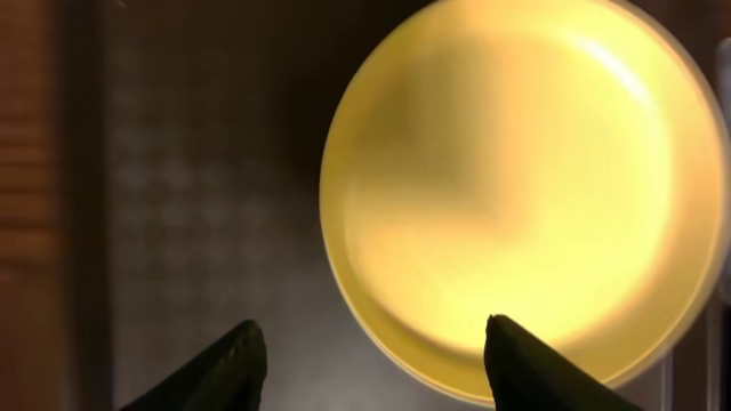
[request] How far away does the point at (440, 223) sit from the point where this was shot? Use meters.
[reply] ~0.180 m
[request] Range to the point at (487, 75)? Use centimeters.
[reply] ~17.6 cm
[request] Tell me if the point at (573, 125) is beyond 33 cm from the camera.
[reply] No
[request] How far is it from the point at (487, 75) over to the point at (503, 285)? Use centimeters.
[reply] ~10.2 cm
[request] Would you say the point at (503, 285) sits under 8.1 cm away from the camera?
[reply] No
